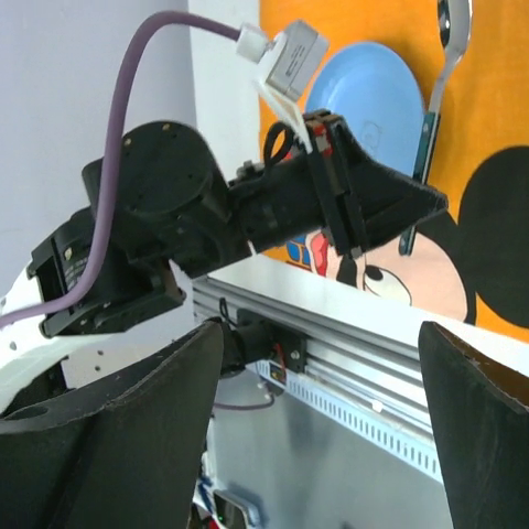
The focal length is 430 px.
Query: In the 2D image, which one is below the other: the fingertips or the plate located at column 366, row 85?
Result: the fingertips
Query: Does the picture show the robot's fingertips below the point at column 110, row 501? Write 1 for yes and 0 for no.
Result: 0
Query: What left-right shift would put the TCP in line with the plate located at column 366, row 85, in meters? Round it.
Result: right: 0.05 meters
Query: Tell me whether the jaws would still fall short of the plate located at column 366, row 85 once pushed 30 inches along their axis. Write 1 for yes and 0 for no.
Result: 0
